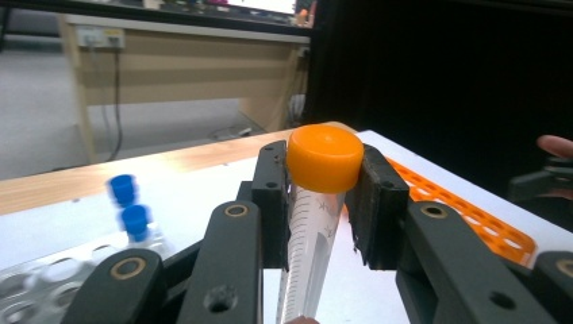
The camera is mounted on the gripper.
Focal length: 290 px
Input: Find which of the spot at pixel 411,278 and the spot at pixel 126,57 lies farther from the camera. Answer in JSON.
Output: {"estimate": "spot at pixel 126,57"}
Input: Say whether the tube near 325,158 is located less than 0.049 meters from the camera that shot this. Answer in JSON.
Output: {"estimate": false}
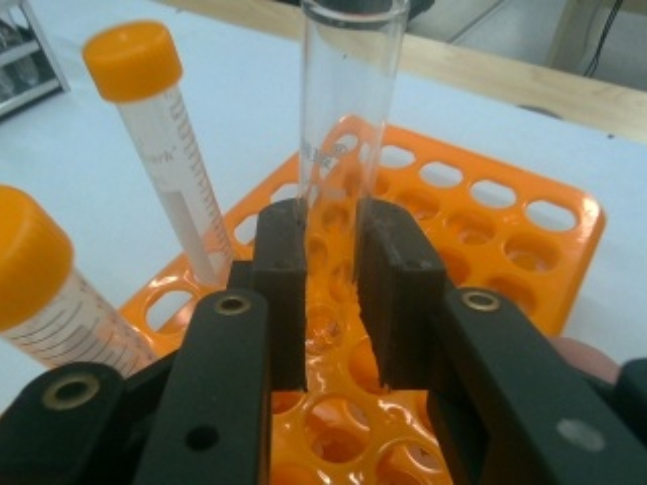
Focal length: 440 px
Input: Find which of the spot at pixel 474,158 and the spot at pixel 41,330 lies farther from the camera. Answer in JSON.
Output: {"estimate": "spot at pixel 474,158"}
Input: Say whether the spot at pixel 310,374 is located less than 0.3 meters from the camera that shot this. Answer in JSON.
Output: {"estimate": true}
